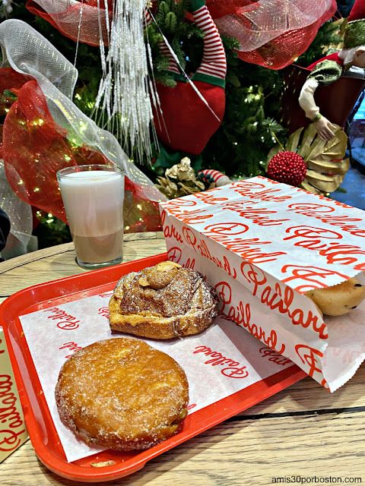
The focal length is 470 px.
1. Would the gold ornament seen at [318, 159] make it through a 0.4 m-wide passage? Yes or no?
Yes.
2. Give me the depth of the red ball ornament seen at [287, 168]. Report lengths in m.
1.132
3. To pick up the red ball ornament seen at [287, 168], how wide is it across? Report lengths in m.
0.091
4. Depth to the gold ornament seen at [318, 159], please. Report lengths in m.
1.264
